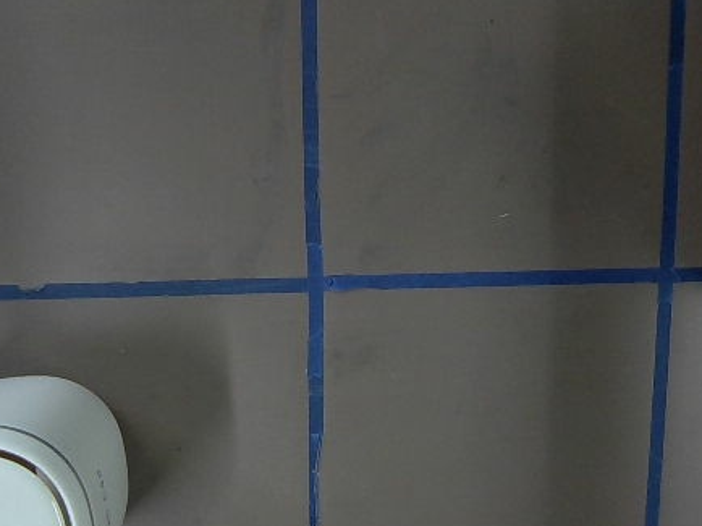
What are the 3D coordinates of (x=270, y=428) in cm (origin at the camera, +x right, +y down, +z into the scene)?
(-5.2, 10.8, 48.5)

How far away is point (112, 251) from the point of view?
0.462m

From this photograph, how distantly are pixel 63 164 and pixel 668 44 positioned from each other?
383mm

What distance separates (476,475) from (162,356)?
0.731ft

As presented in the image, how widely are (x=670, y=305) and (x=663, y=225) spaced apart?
0.173ft

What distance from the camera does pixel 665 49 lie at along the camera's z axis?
480mm

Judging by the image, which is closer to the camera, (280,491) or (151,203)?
(151,203)

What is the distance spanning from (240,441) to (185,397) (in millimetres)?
46

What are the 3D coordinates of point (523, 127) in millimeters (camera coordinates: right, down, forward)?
(108, -85, 477)

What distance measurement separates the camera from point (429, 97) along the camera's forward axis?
0.469 m

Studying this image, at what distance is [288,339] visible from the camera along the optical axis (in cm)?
47.9

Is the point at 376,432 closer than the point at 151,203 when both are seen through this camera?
No

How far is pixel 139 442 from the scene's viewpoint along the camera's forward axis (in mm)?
478

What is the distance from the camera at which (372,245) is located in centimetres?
47.7

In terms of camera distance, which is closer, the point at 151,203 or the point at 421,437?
the point at 151,203

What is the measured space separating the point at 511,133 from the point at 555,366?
0.155 meters

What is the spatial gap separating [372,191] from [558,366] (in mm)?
170

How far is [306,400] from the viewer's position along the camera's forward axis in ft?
1.591

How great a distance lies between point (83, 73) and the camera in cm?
44.7

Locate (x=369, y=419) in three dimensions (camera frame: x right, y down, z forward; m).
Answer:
(0.012, 0.104, 0.491)

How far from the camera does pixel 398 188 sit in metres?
0.474
